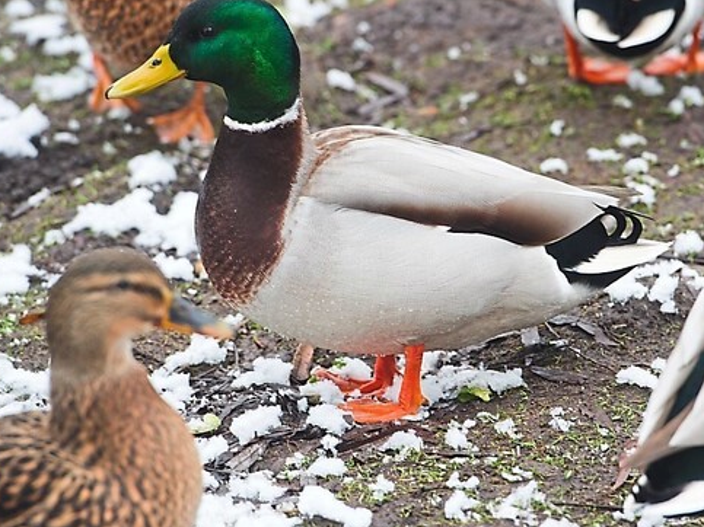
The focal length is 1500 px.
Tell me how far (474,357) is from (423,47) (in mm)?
2598

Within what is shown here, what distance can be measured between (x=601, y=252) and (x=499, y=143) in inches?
73.6

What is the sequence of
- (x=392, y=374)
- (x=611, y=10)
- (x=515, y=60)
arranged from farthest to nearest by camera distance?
(x=515, y=60) → (x=611, y=10) → (x=392, y=374)

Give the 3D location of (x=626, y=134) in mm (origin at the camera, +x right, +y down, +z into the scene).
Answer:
(1127, -531, 6110)

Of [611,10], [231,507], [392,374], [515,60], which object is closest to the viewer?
[231,507]

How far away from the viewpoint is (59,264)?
5.46 metres

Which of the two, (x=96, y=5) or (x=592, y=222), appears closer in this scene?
(x=592, y=222)

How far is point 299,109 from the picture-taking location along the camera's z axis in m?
4.40

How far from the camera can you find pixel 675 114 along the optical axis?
20.3ft

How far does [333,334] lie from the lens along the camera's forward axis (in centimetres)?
427

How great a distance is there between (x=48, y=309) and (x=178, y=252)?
221 cm

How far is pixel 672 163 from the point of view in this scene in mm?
5908

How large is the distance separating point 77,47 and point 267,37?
2.99 metres

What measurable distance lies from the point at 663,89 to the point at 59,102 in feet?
8.64

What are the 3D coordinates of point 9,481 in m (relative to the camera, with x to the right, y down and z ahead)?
(-0.70, 0.44, 3.09)

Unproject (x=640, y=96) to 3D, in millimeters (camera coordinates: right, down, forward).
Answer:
(1247, -721, 6412)

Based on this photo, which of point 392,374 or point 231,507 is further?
point 392,374

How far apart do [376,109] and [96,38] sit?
1.23 metres

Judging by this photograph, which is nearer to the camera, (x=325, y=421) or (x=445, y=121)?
(x=325, y=421)

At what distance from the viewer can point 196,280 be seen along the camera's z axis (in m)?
5.34

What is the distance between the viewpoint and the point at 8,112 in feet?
20.7

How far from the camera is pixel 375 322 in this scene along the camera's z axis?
423 cm

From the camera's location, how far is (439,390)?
4.54 meters
